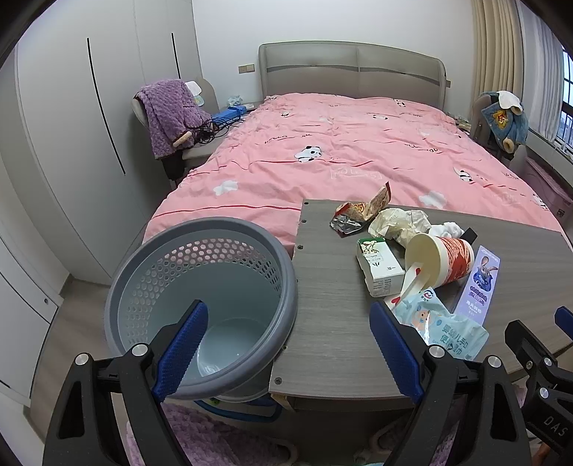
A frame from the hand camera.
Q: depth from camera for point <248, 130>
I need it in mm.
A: 1094 mm, roughly.
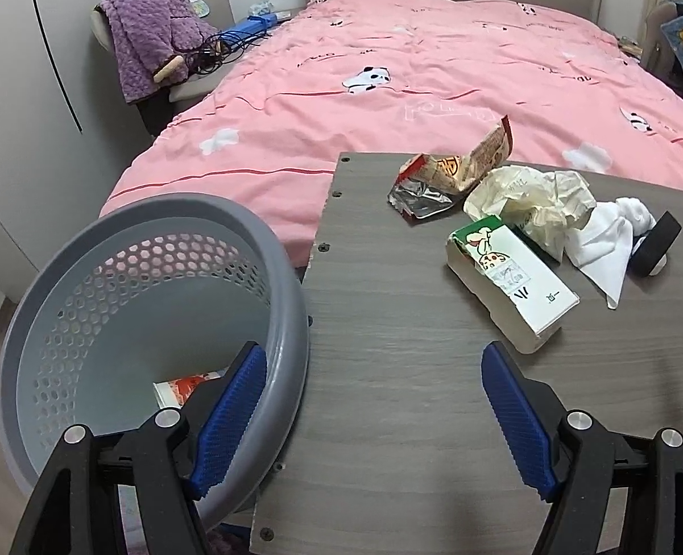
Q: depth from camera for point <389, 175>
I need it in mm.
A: 285 mm, roughly.
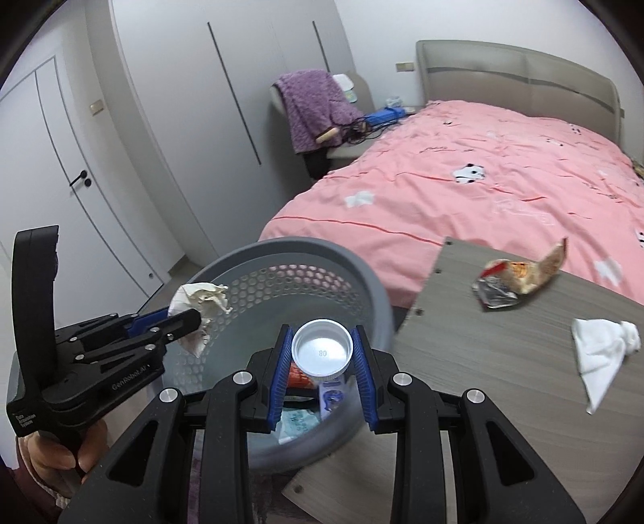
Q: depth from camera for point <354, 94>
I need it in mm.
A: 1488 mm, roughly.
